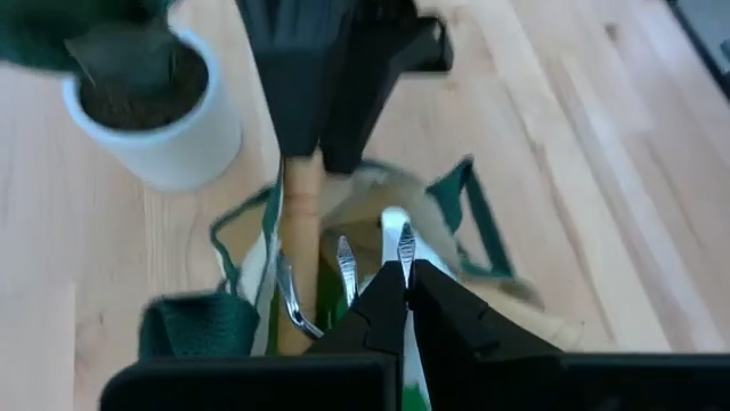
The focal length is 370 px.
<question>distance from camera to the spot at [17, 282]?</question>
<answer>256 millimeters</answer>
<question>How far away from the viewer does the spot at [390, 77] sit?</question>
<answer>162 millimeters</answer>
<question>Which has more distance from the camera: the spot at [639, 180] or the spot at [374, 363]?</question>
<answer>the spot at [639, 180]</answer>
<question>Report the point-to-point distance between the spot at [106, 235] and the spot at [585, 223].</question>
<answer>383 millimeters</answer>
